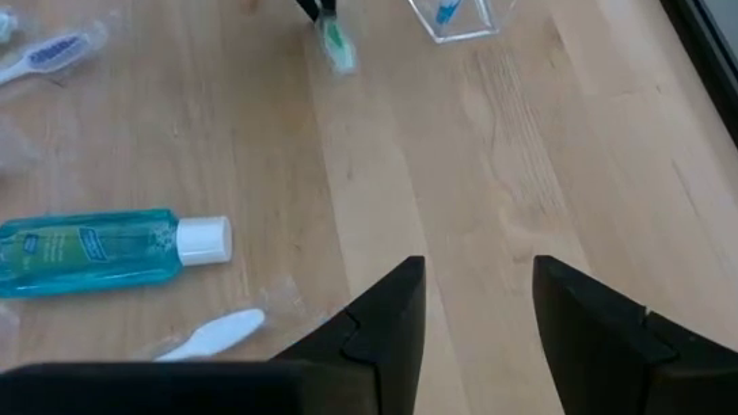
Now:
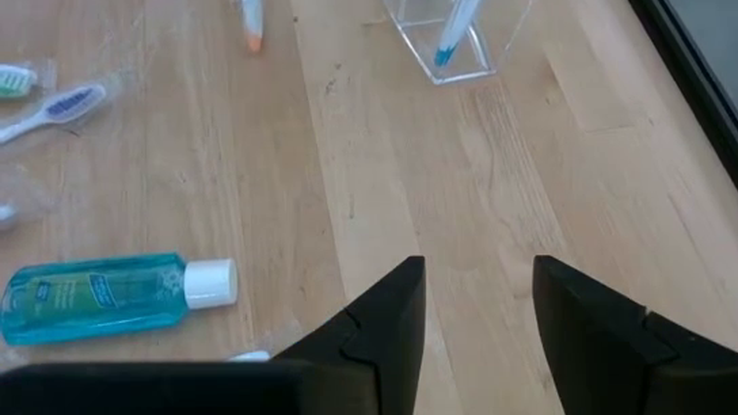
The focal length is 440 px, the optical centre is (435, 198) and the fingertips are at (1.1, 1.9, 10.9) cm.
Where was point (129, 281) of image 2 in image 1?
[120, 235]
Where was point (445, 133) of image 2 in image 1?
[446, 93]
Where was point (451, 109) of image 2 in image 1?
[452, 68]
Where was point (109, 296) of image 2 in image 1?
[99, 250]
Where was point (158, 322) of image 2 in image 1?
[151, 277]
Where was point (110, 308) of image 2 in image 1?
[101, 262]
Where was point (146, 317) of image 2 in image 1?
[139, 272]
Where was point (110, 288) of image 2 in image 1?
[101, 242]
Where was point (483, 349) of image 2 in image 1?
[482, 312]
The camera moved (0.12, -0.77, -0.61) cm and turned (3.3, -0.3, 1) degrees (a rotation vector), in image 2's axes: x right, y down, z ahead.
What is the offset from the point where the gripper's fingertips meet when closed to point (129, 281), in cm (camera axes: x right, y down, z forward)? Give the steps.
Same point in image 1: (120, 235)
Lens distortion: small
Corrected for the turn = (120, 235) rotated by (-3.3, 0.3, -1) degrees = (122, 266)
Disparity in y = 266 - 281 = -15 px
Pixels from centre = 266 - 198 = 68 px
Depth = (focal length * move down - pixels from centre * move ahead) / disparity = (440 * (-0.77) - 68 * (-0.61)) / (-15) = (-338.8 - (-41.48)) / (-15) = -297.32 / (-15) = 19.8 cm
Right of the camera ~ -13.9 cm
Down from the camera ~ 3.8 cm
Offset = (right, down, depth) - fingertips = (-13.9, 3.8, 19.8) - (1.1, 1.9, 10.9) = (-15.0, 1.9, 8.9) cm
Between the fingers? no
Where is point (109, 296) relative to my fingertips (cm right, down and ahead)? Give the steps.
Same point in image 1: (99, 250)
Lens distortion: small
Corrected for the turn = (99, 250) rotated by (-3.3, 0.3, -1) degrees = (101, 282)
Disparity in y = 282 - 296 = -14 px
Pixels from centre = 282 - 198 = 84 px
Depth = (focal length * move down - pixels from centre * move ahead) / disparity = (440 * (-0.77) - 84 * (-0.61)) / (-14) = (-338.8 - (-51.24)) / (-14) = -287.56 / (-14) = 20.5 cm
Right of the camera ~ -15.4 cm
Down from the camera ~ 4.6 cm
Offset = (right, down, depth) - fingertips = (-15.4, 4.6, 20.5) - (1.1, 1.9, 10.9) = (-16.5, 2.7, 9.6) cm
Between the fingers? no
